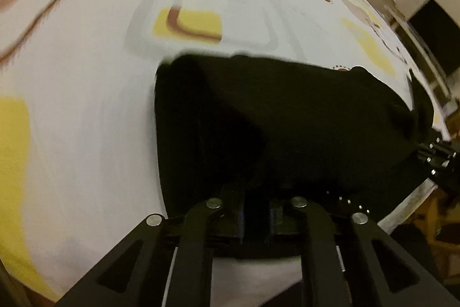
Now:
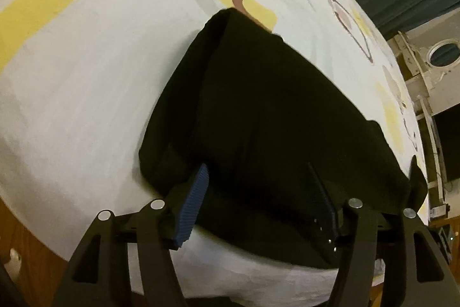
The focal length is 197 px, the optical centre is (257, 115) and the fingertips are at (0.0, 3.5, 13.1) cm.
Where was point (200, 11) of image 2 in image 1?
[144, 62]
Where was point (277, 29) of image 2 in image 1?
[226, 28]
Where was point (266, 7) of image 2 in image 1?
[205, 10]
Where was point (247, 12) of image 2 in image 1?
[187, 27]
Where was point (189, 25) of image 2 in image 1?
[142, 86]
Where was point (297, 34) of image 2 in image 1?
[247, 21]
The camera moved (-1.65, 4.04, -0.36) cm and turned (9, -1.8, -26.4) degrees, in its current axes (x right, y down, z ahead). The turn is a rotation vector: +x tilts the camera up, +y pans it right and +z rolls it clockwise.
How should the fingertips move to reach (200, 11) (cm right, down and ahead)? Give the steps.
In image 1: (144, 62)
Lens distortion: large, but it has little effect on this depth
Corrected for the turn = (144, 62) rotated by (-9, 1.8, 26.4) degrees = (183, 53)
Disparity in y = 53 - 11 = 42 px
Pixels from centre = 53 - 115 = -62 px
Depth = (focal length * move down - pixels from centre * move ahead) / disparity = (197 * 4.04 - (-62) * (-0.36)) / 42 = (795.88 - 22.32) / 42 = 773.56 / 42 = 18.4 cm
Right of the camera ~ -6.1 cm
Down from the camera ~ -11.1 cm
Offset = (right, down, depth) - fingertips = (-6.1, -11.1, 18.4) - (0.0, 3.5, 13.1) = (-6.1, -14.6, 5.3) cm
Between the fingers? no
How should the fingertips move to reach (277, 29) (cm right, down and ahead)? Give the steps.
In image 1: (226, 28)
Lens distortion: small
Corrected for the turn = (226, 28) rotated by (-9, 1.8, 26.4) degrees = (266, 59)
Disparity in y = 59 - 29 = 30 px
Pixels from centre = 59 - 115 = -56 px
Depth = (focal length * move down - pixels from centre * move ahead) / disparity = (197 * 4.04 - (-56) * (-0.36)) / 30 = (795.88 - 20.16) / 30 = 775.72 / 30 = 25.9 cm
Right of the camera ~ 2.8 cm
Down from the camera ~ -12.1 cm
Offset = (right, down, depth) - fingertips = (2.8, -12.1, 25.9) - (0.0, 3.5, 13.1) = (2.8, -15.6, 12.8) cm
Between the fingers? no
